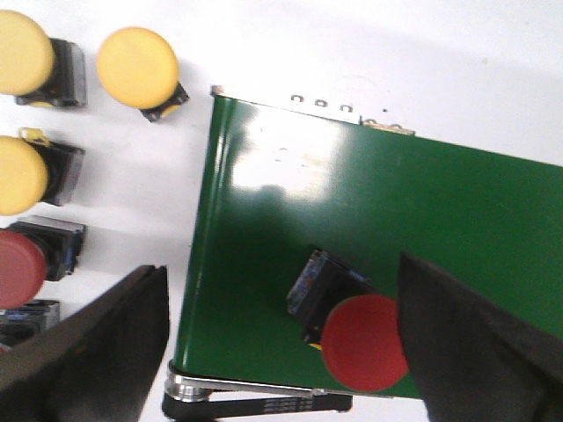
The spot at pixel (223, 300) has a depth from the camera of 0.23 meters.
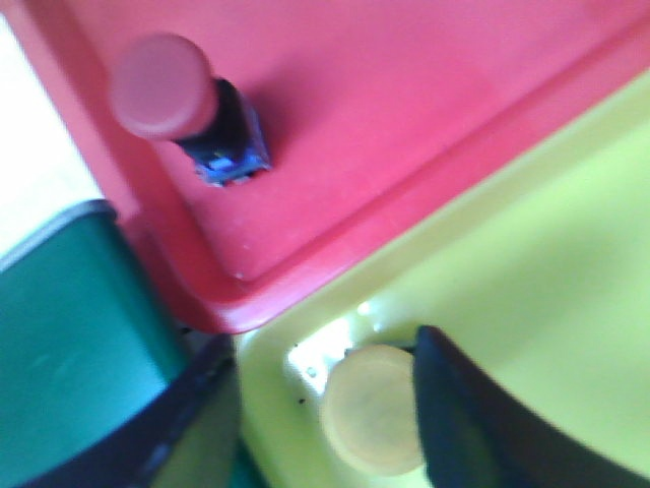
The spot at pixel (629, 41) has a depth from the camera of 0.19 meters.
